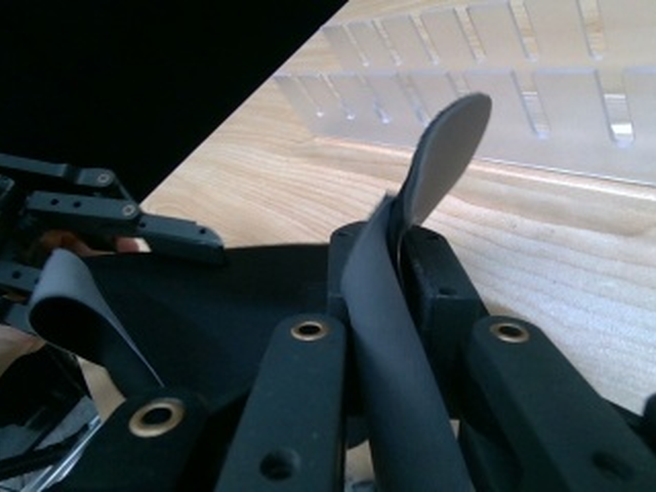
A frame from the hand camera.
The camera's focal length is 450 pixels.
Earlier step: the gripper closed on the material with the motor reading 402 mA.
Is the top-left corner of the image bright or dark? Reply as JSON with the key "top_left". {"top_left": "dark"}
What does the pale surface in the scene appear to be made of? Light-coloured wood
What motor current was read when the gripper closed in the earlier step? The motor current was 402 mA.
In the actual world, pixel 380,48 is how far from the grey strap at 396,298? roughly 32.0 centimeters
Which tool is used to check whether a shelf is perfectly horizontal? A spirit level
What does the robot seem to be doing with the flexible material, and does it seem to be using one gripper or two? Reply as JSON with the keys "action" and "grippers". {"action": "holding or handling it", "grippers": "two"}
